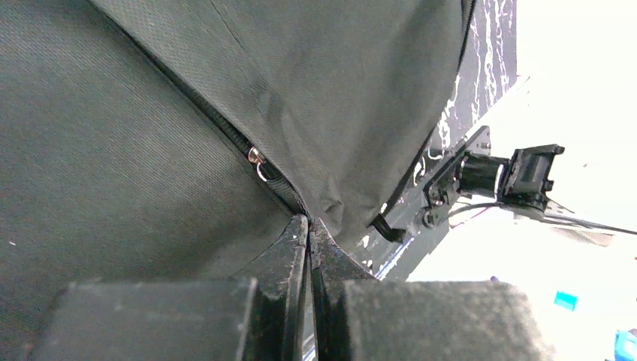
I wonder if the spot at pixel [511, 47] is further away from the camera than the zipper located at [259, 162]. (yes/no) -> yes
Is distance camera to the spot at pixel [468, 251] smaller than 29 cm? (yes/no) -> no
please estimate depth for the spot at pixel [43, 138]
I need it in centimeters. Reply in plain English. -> The spot at pixel [43, 138] appears at a camera distance of 11.7 cm.
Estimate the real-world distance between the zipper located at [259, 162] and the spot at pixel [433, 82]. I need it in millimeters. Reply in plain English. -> The real-world distance between the zipper located at [259, 162] and the spot at pixel [433, 82] is approximately 139 mm.
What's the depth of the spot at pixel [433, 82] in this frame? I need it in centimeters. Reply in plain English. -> The spot at pixel [433, 82] sits 22.6 cm from the camera.
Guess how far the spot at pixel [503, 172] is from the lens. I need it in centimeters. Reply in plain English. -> From where the picture was taken, the spot at pixel [503, 172] is about 44.6 cm away.
